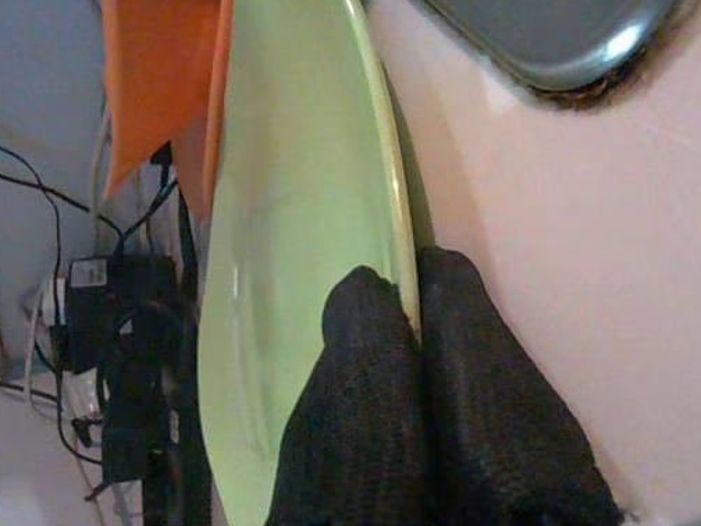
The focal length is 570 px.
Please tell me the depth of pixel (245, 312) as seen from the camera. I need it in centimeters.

24.3 centimeters

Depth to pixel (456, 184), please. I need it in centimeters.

10.4 centimeters

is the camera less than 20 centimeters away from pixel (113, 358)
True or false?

false

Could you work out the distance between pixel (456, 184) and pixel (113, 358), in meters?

0.464 meters

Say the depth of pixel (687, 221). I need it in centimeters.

6.8 centimeters

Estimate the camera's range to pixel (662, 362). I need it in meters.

0.071 meters

